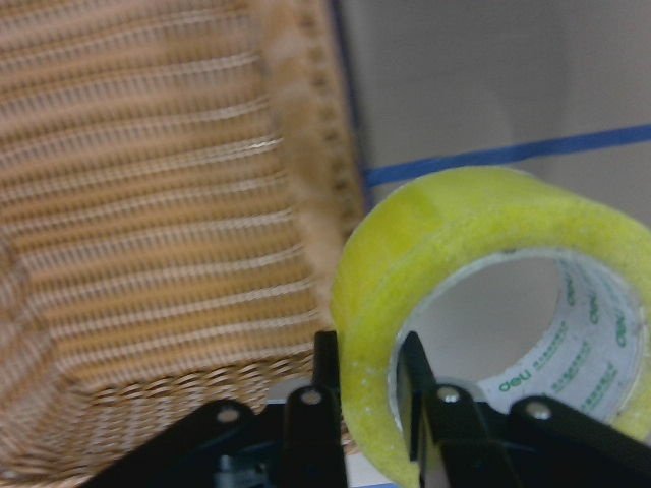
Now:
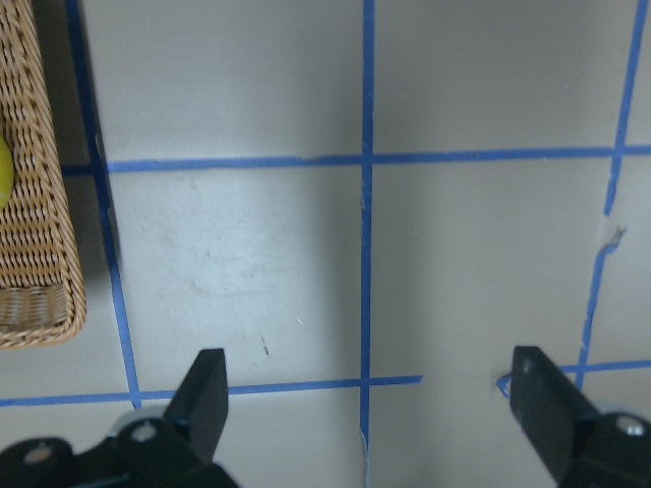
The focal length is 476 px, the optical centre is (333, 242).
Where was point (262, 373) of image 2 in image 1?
hidden
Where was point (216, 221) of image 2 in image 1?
hidden
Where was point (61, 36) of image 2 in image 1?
out of view
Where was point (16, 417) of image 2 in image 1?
out of view
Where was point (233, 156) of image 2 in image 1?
[570, 129]
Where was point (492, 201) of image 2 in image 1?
out of view
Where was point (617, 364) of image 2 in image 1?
out of view
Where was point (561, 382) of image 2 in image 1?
on the gripper
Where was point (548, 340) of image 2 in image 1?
out of view
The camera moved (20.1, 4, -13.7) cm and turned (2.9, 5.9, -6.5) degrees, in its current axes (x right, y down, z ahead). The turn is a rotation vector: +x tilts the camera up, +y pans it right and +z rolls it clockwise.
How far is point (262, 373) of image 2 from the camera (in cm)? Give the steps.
Match in image 1: hidden, so can't triangulate
Depth ≈ 49.1 cm
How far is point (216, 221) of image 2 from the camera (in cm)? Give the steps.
Match in image 1: hidden, so can't triangulate
Depth ≈ 44.0 cm
